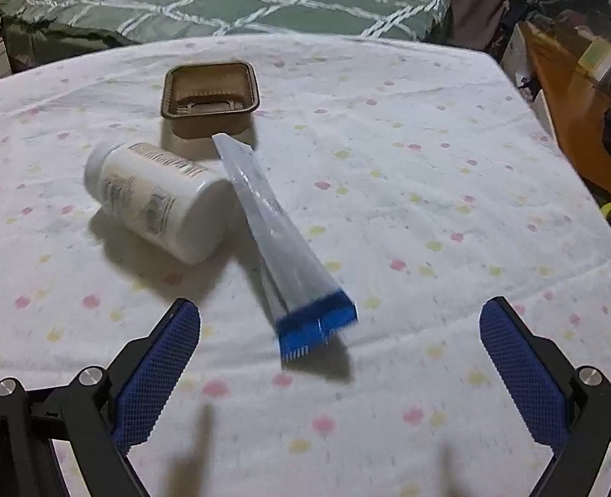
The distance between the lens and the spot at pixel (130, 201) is 15.4 cm.
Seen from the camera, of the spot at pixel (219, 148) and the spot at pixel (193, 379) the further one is the spot at pixel (219, 148).
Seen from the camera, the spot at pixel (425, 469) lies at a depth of 12.7 cm.
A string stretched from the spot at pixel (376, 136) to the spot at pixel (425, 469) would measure 22.5 cm.
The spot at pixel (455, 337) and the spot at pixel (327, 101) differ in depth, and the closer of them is the spot at pixel (455, 337).
